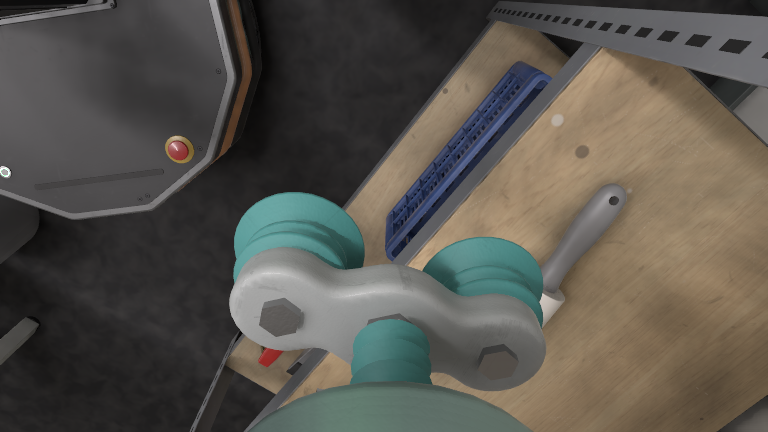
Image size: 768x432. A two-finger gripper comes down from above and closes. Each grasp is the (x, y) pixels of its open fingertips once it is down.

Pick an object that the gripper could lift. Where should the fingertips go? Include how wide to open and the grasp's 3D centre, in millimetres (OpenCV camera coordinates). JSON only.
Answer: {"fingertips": [[167, 135], [191, 163]], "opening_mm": 57, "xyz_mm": [-337, -110, 851]}

